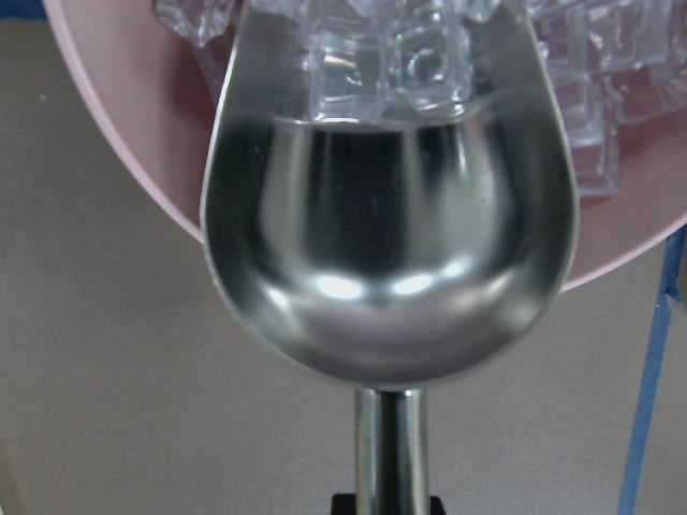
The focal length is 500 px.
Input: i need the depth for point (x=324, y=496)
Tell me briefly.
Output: The depth is 27.6 centimetres.
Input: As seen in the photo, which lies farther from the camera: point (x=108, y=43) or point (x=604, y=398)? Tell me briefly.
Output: I'd go with point (x=604, y=398).
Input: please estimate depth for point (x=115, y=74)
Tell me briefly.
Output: Maybe 13.4 centimetres.
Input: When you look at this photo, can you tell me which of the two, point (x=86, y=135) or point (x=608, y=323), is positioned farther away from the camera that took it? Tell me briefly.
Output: Point (x=608, y=323) is deeper.
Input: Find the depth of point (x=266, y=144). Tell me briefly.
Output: Its depth is about 14.6 centimetres.
